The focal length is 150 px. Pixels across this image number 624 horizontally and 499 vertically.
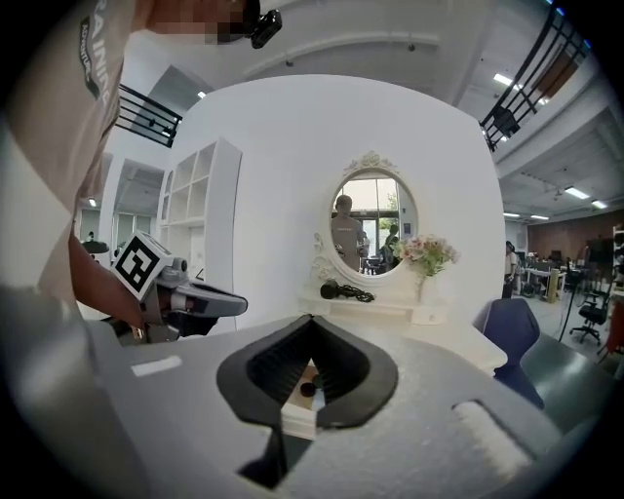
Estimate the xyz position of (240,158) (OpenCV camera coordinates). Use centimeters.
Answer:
(-60.8, -76.2, 109.6)

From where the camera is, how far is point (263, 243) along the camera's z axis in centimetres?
96.8

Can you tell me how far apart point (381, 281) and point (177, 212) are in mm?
1768

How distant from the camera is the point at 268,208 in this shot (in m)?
0.961

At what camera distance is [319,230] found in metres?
0.787

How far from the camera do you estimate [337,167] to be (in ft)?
2.540

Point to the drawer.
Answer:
[295,389]

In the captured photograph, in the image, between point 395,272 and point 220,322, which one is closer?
point 395,272

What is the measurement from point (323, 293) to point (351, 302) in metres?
0.133

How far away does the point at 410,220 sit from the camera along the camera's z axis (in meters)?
0.654

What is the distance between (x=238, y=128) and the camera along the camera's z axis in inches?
46.15

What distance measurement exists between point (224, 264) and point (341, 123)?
1.266m

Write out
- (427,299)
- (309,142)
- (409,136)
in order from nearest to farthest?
1. (427,299)
2. (409,136)
3. (309,142)

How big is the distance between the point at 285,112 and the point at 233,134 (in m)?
0.632

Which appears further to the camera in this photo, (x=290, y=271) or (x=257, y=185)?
(x=257, y=185)

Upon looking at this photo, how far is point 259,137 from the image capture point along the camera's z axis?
1037 mm

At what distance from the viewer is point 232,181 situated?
105.2cm

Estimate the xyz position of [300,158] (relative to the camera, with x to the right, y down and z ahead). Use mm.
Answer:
(-64, -571, 872)
